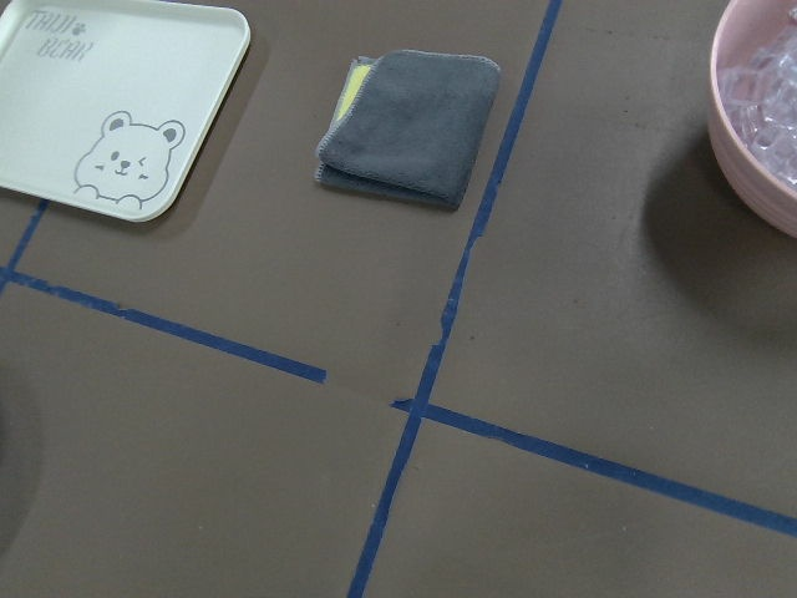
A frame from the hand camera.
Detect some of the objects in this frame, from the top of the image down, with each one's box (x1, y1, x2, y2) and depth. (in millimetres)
white bear tray: [0, 0, 250, 222], 545 mm
pink bowl: [709, 0, 797, 237], 346 mm
gray folded cloth: [316, 50, 499, 209], 449 mm

